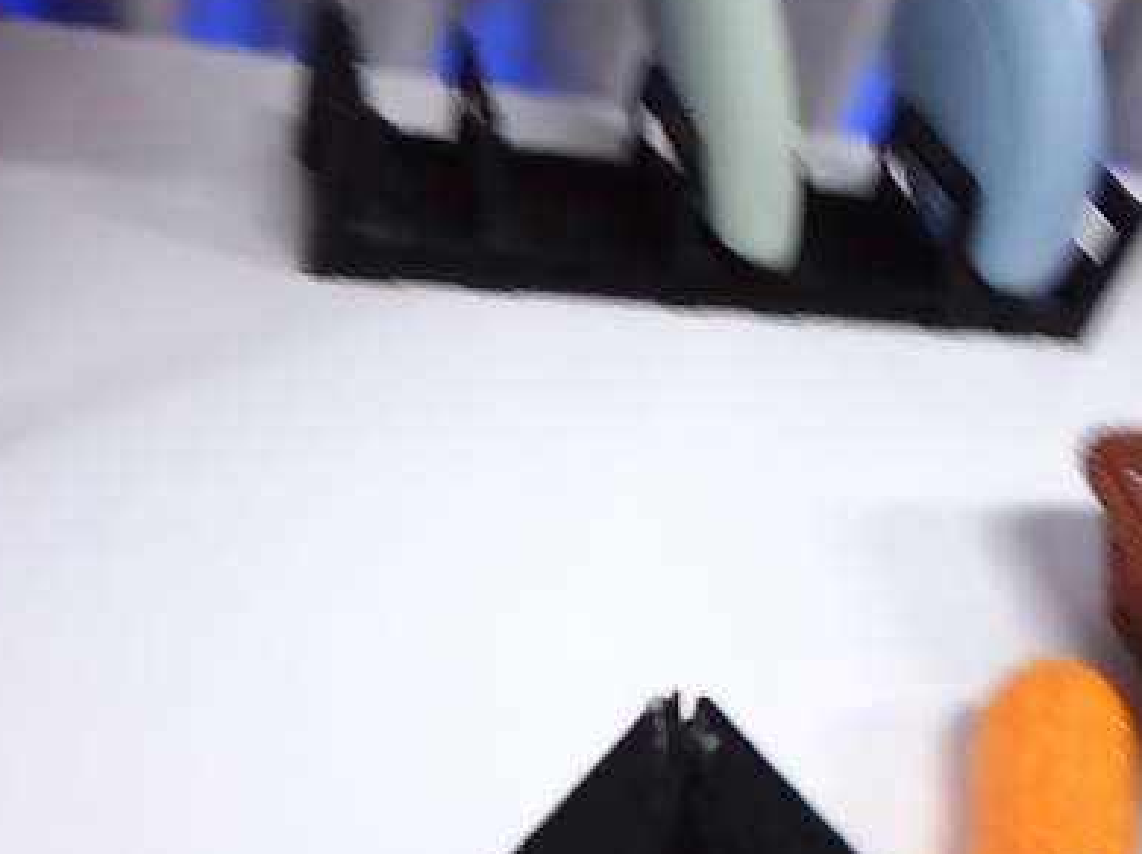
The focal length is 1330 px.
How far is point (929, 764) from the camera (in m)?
0.439
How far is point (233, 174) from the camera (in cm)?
60.9
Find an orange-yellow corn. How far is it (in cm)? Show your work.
Pixel: (1055, 738)
Edge pixels: (973, 824), (1135, 830)
Apparent size = √((1135 − 973)² + (830 − 824)²) = 162 px
Physical size ≈ 4.5 cm
Depth = focal length × physical size / apparent size = 1330 × 4.5 / 162 = 36.9 cm
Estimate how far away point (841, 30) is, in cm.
83.3
